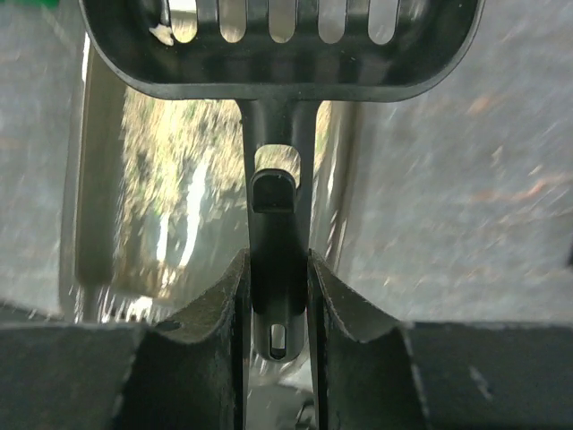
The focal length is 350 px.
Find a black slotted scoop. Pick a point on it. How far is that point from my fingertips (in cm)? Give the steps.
Where the fingertips would meet: at (279, 258), depth ≈ 14.9 cm
Black slotted scoop: at (279, 82), depth ≈ 9.8 cm
Ahead = object depth - fingertip depth = 9.8 - 14.9 = -5.1 cm
Right of the fingertips ≈ 0.1 cm
Down from the fingertips ≈ -5.5 cm
Straight-line distance = √(ahead² + right² + down²) = √((-5.1)² + 0.1² + (-5.5)²) = 7.5 cm
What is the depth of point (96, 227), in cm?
39.5
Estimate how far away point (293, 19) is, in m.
0.113
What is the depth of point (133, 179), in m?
0.388
